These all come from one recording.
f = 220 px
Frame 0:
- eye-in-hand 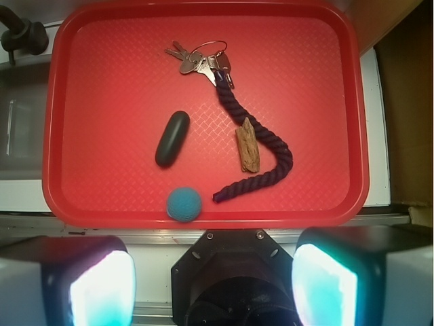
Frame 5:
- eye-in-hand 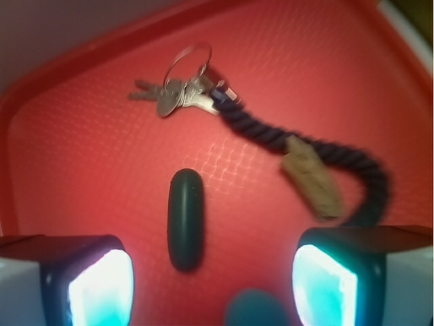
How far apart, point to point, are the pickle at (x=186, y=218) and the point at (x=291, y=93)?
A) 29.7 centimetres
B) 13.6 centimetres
B
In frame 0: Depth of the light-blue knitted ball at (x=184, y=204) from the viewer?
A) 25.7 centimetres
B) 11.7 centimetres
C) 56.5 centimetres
A
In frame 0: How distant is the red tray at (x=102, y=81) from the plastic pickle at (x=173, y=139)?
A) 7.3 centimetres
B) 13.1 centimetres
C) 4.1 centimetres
B
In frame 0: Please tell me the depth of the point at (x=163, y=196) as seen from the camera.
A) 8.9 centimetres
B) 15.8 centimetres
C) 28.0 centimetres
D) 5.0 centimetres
C
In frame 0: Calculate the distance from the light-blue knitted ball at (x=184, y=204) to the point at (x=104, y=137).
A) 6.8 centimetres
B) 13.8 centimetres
B
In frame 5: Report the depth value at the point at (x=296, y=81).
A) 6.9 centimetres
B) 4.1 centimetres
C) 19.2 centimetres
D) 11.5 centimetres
C
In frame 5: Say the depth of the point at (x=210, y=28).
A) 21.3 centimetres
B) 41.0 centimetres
A
